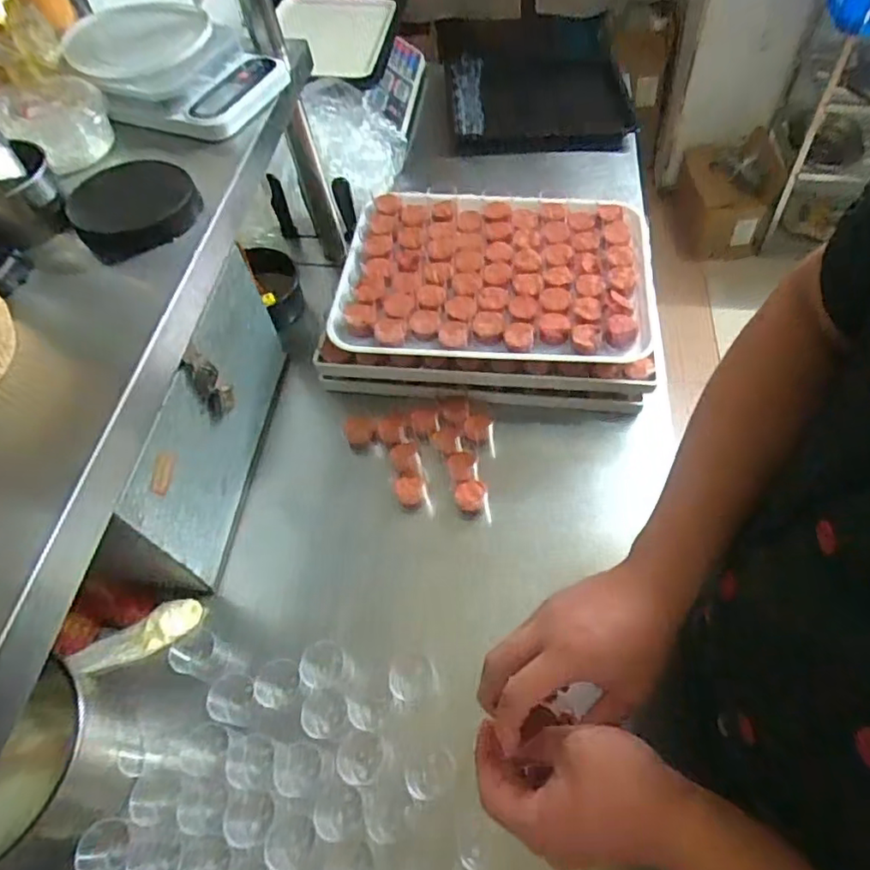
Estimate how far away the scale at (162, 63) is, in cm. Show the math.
Opposite edges: (62, 40), (285, 88)
Real size ≈ 25.9 cm
Size in pixels = sqrt((285 - 62)^2 + (88 - 40)^2) = 228 px
Focal length ≈ 600 px
Depth = focal length * real size / size in pixels = 600 * 25.9 / 228 = 68.2 cm
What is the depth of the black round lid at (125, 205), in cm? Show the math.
Opposite edges: (75, 232), (194, 181)
Real size ≈ 12.4 cm
Size in pixels = sqrt((194 - 75)^2 + (232 - 181)^2) = 129 px
Depth = focal length * real size / size in pixels = 600 * 12.4 / 129 = 57.7 cm
